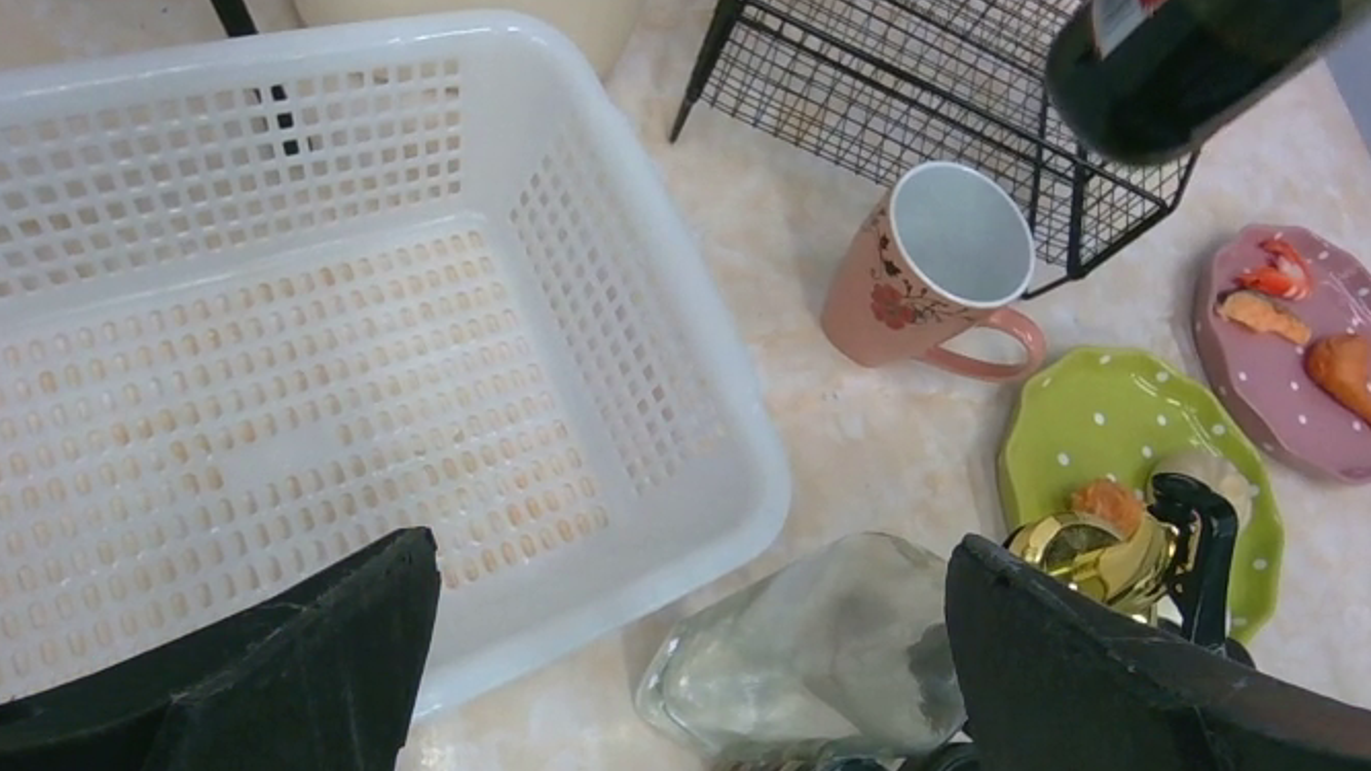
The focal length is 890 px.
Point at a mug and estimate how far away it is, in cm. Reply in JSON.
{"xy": [901, 266], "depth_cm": 41.7}
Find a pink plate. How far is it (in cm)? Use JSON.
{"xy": [1300, 426], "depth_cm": 59.2}
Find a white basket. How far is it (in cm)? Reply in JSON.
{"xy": [223, 327], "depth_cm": 40.3}
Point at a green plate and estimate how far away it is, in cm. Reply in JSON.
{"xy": [1113, 412], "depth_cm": 54.7}
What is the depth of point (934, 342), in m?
0.46
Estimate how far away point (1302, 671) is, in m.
0.54
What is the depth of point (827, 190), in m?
0.55
